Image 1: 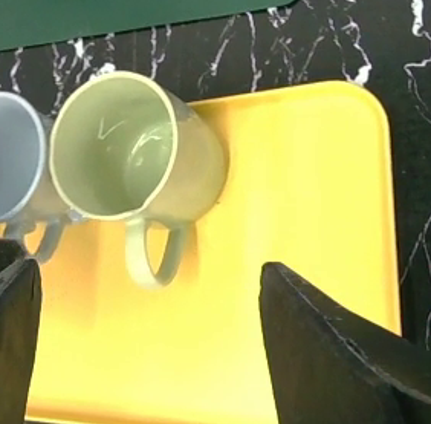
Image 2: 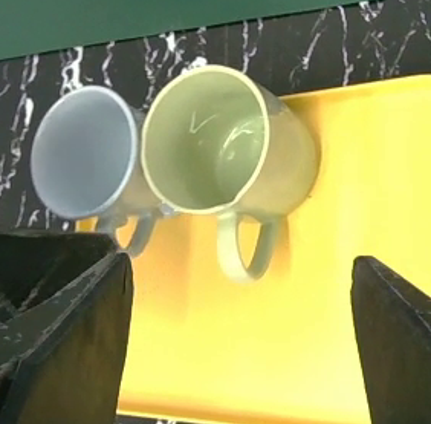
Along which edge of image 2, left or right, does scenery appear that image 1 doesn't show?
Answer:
left
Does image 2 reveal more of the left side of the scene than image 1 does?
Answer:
yes
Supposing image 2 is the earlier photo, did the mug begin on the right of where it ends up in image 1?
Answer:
yes
